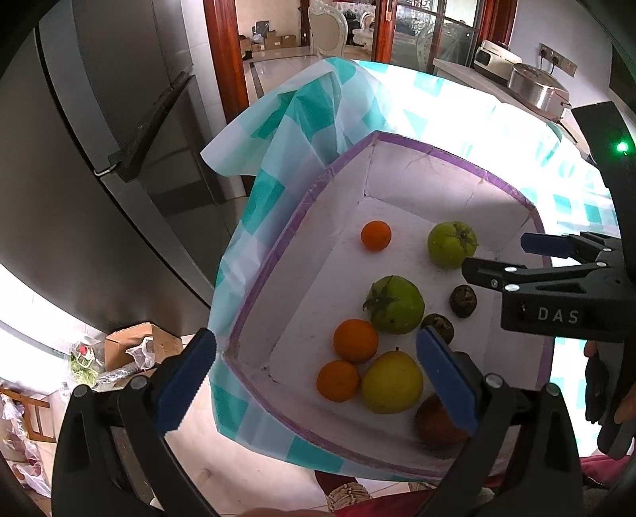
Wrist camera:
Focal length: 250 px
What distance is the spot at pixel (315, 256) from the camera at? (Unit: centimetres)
26.5 centimetres, roughly.

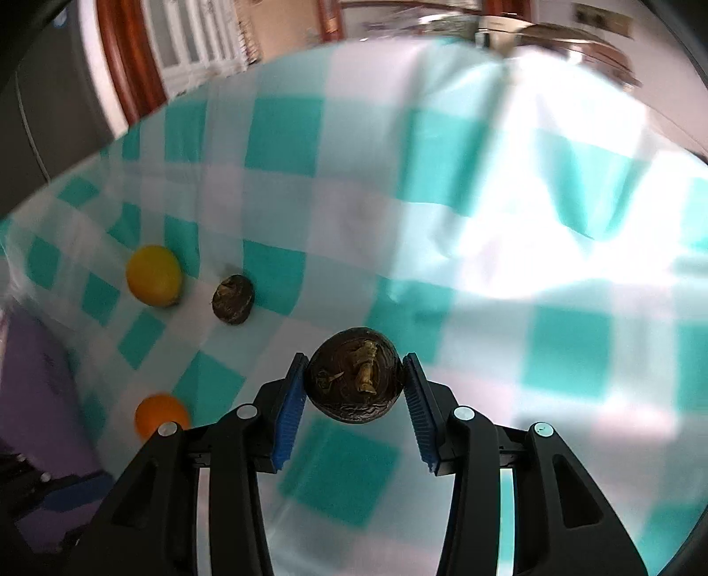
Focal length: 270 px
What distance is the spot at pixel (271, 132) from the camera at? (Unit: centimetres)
15.7 centimetres, roughly.

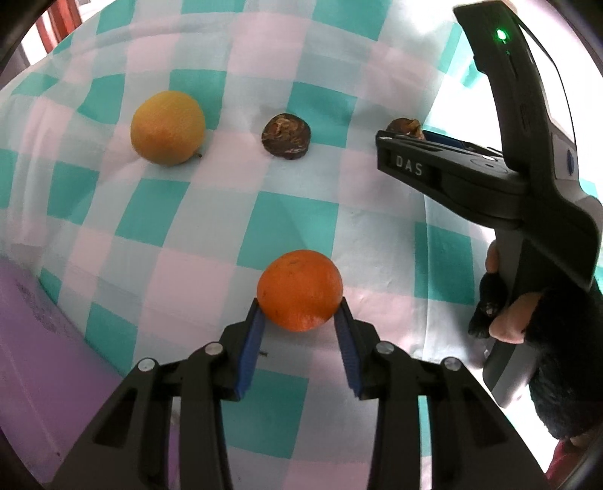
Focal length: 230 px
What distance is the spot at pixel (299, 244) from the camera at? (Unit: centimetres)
16.9 centimetres, roughly.

